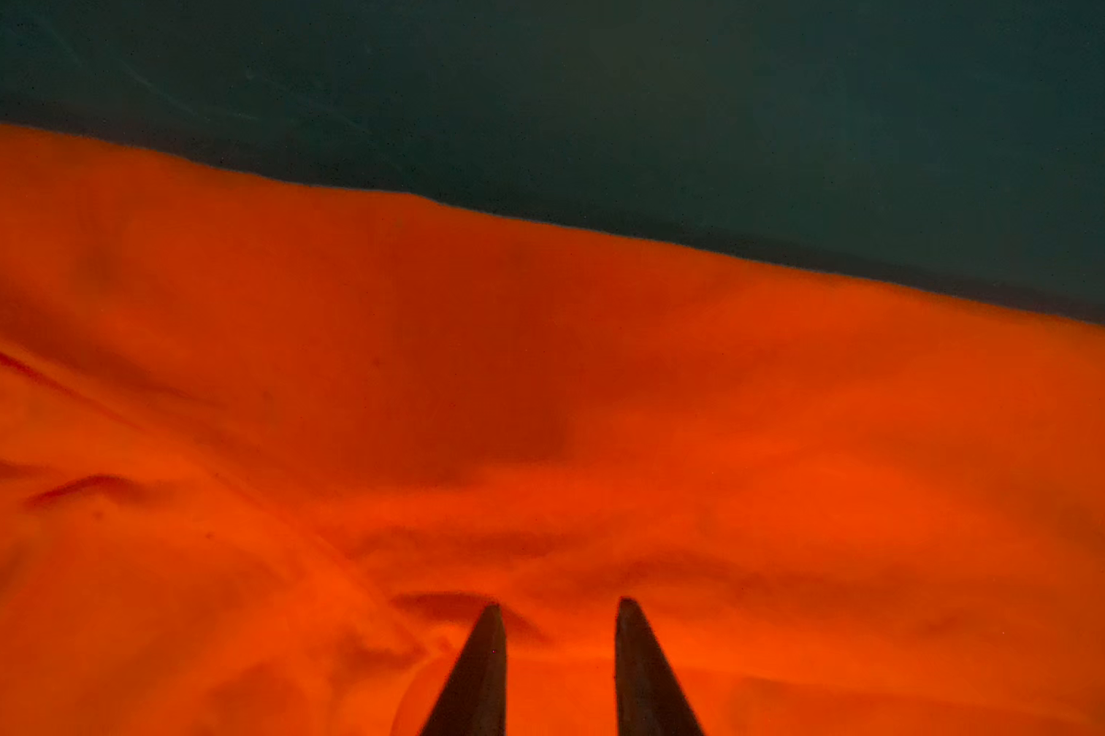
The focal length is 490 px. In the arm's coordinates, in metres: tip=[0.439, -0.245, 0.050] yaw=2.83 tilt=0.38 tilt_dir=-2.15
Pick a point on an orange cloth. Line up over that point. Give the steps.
Orange cloth: at (252, 420)
Spot straight below the gripper: (541, 516)
Offset right in the picture ≈ -0.070 m
Offset up in the picture ≈ 0.027 m
Picture right, in the arm's axes = (cos(yaw), sin(yaw)) = (cos(2.83), sin(2.83)) = (-0.952, 0.307)
Picture up, in the arm's axes = (-sin(yaw), cos(yaw)) = (-0.307, -0.952)
Move = offset right · picture right + offset up · picture up = -0.070 · (-0.952, 0.307) + 0.027 · (-0.307, -0.952) = (0.058, -0.047) m
Goal = tip + move = (0.439, -0.245) + (0.058, -0.047) = (0.497, -0.292) m
Distance to move = √(0.058² + (-0.047)²) = 0.075 m
Lined up before moving (within 0.02 m)? 0.075 ≥ 0.02, so no
